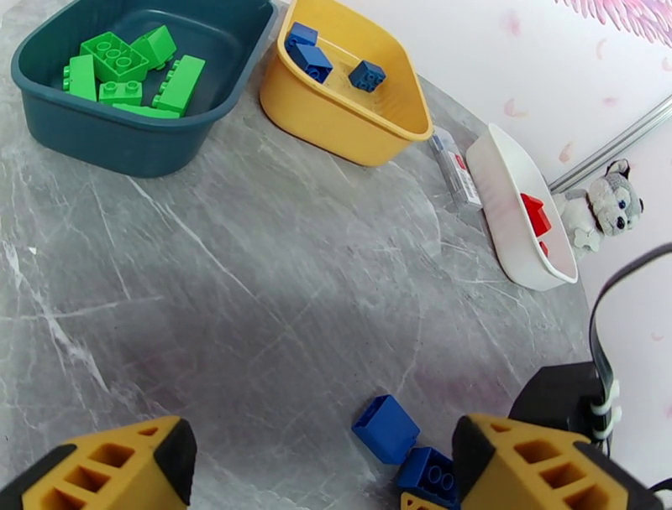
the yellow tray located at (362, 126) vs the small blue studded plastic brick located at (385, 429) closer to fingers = small blue studded plastic brick
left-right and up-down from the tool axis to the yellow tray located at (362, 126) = right 2.7 cm, then up 5.8 cm
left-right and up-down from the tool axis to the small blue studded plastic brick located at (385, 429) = right 3.6 cm, then down 10.3 cm
